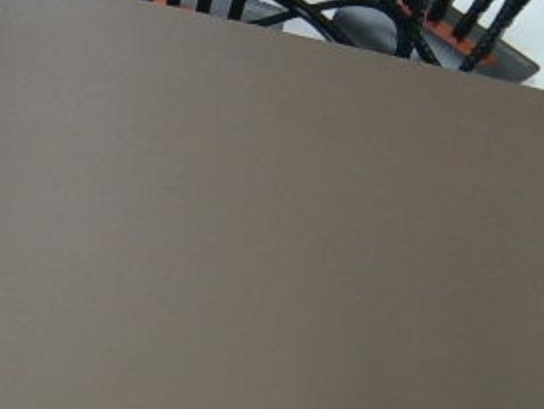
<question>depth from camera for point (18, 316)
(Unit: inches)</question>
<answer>11.7 inches.</answer>
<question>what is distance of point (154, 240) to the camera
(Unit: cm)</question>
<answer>32.7 centimetres.</answer>
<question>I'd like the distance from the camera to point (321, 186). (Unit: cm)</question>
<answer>35.8 centimetres.</answer>
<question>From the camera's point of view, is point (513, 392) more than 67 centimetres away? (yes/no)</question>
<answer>No.</answer>
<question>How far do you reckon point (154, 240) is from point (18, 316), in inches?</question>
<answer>2.2 inches.</answer>
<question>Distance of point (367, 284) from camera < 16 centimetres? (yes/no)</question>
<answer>No.</answer>
